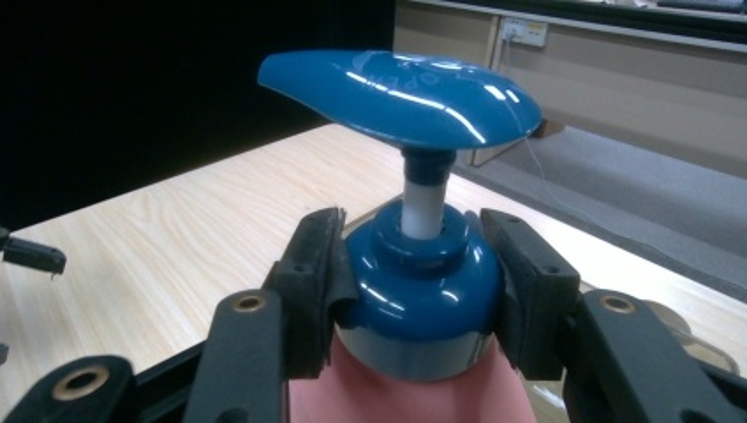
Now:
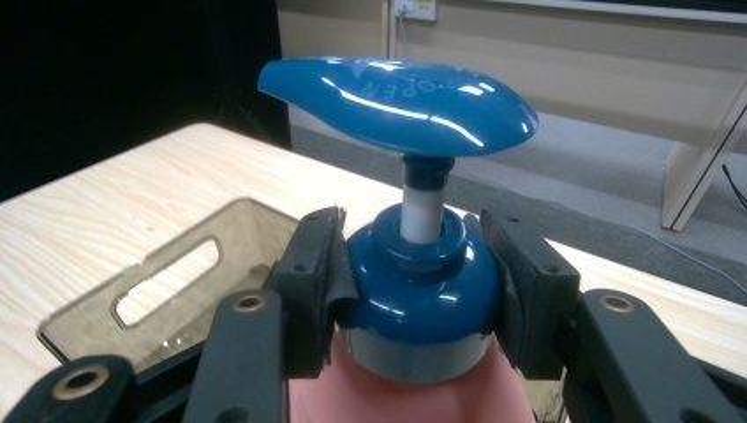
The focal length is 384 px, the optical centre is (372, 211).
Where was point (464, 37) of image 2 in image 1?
[571, 66]
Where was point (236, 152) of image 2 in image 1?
[371, 153]
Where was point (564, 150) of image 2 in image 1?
[663, 192]
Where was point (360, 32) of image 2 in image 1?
[463, 52]
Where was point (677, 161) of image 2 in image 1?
out of view
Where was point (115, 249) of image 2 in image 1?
[282, 220]
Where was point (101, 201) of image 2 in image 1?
[265, 180]
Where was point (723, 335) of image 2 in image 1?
out of view
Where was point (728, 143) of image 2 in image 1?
out of view
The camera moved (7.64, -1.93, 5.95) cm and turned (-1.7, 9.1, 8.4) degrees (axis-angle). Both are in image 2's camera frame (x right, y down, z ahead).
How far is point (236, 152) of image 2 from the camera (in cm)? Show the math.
In image 1: (371, 153)
Lens distortion: small
Corrected for the turn = (371, 153) rotated by (1.7, -9.1, -8.4) degrees = (300, 146)
Shift in x = 300 - 236 = 64 px
Pixels from centre = 300 - 372 = -72 px
Depth = (focal length * move right - pixels from centre * move ahead) / shift = (384 * 7.64 - (-72) * 5.95) / 64 = (2933.76 - (-428.4)) / 64 = 3362.16 / 64 = 52.5 cm
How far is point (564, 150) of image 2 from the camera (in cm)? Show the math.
In image 1: (663, 192)
Lens distortion: small
Corrected for the turn = (663, 192) rotated by (1.7, -9.1, -8.4) degrees = (572, 149)
Shift in x = 572 - 564 = 8 px, too small to triangulate
Depth by eye ≈ 186.6 cm
